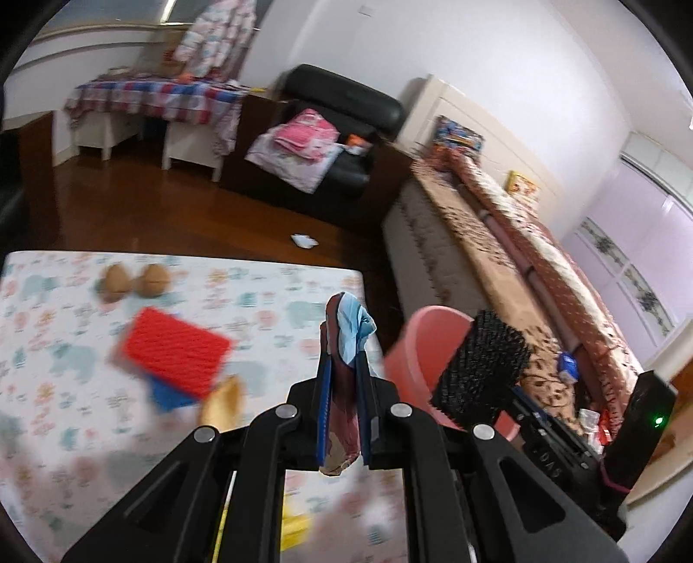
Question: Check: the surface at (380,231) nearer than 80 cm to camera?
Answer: no

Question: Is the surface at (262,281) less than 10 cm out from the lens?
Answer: no

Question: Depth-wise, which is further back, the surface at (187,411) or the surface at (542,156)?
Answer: The surface at (542,156) is deeper.

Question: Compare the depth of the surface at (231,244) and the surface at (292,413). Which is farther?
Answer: Farther: the surface at (231,244)

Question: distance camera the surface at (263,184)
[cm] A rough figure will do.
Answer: 127 cm or so.

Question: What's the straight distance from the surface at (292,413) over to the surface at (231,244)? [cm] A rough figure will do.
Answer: I'd say 113 cm.

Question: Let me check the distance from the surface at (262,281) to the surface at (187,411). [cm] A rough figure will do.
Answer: ~18 cm

